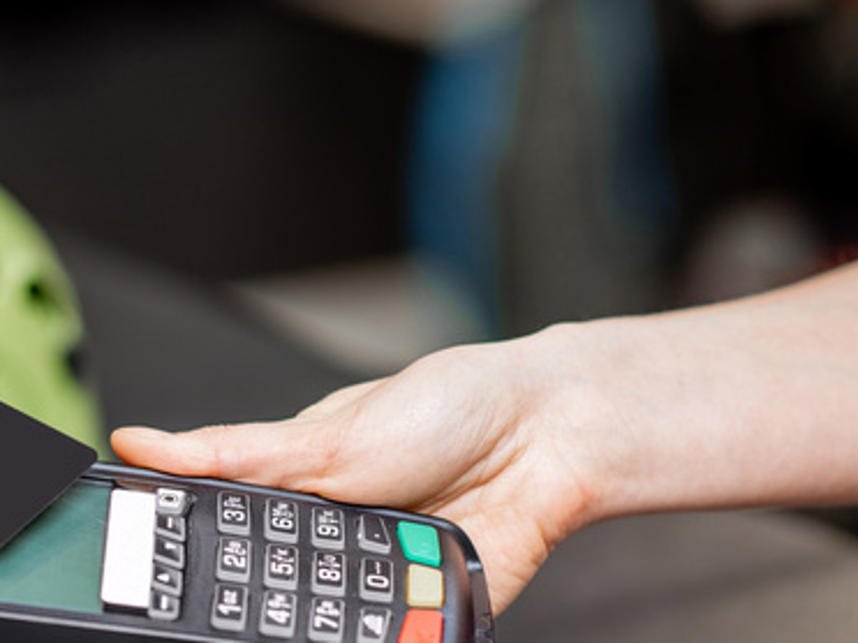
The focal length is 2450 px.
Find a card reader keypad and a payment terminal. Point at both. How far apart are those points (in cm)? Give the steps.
Card reader keypad: at (278, 570), depth ≈ 61.5 cm
Payment terminal: at (135, 618), depth ≈ 59.4 cm
Gap across the image ≈ 3.8 cm
Depth gap = 61.5 - 59.4 = 2.1 cm
Total distance = sqrt(gap across the image^2 + depth gap^2) = sqrt(3.8^2 + 2.1^2) = 4.3 cm
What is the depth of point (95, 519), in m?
0.62
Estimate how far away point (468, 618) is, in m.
0.61
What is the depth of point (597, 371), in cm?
71.0
